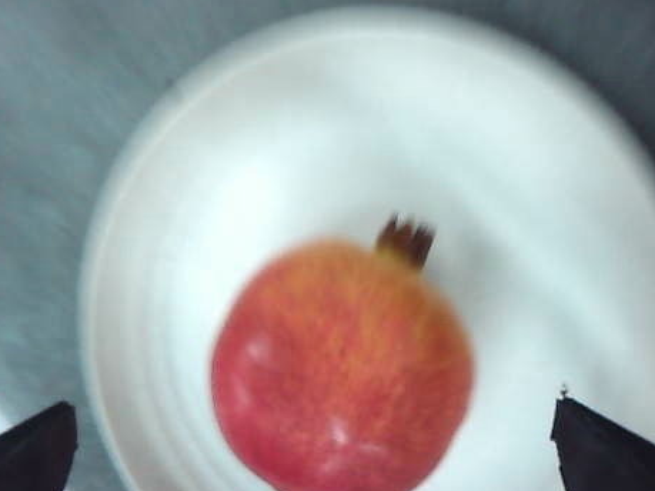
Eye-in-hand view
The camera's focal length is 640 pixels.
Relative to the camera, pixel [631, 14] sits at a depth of 197 mm.
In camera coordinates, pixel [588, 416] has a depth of 111 mm.
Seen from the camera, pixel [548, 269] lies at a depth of 206 mm.
